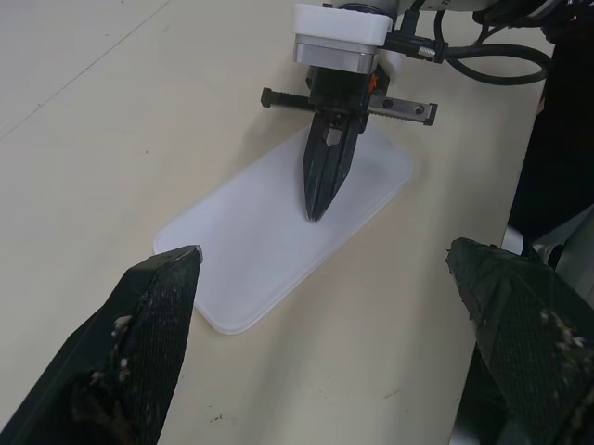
nearer the camera, the point at (x=136, y=269) or the point at (x=370, y=412)	point at (x=136, y=269)
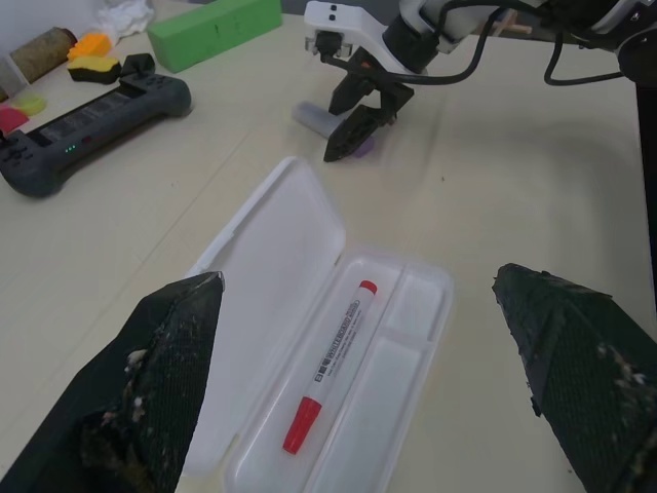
nearer the camera, the point at (x=215, y=249) or the point at (x=630, y=155)	point at (x=215, y=249)
